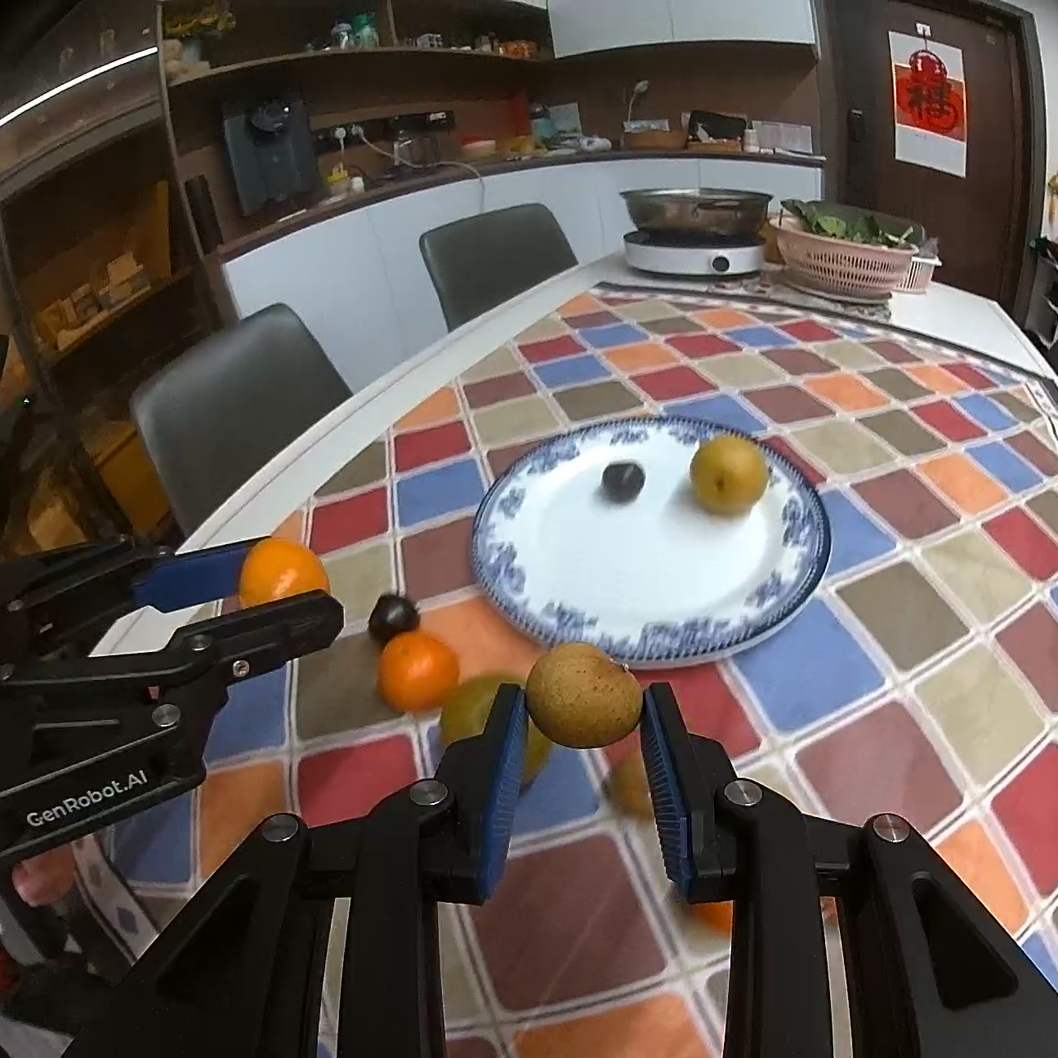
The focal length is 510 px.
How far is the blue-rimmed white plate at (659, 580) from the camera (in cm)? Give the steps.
Real size ≈ 21.2 cm
Edges: (471, 541), (829, 541)
Size in pixels = 829 − 471 = 358 px
Depth = focal length × real size / size in pixels = 510 × 21.2 / 358 = 30.2 cm
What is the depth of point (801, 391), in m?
0.421
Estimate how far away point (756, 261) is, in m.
0.686
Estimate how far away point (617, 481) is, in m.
0.317
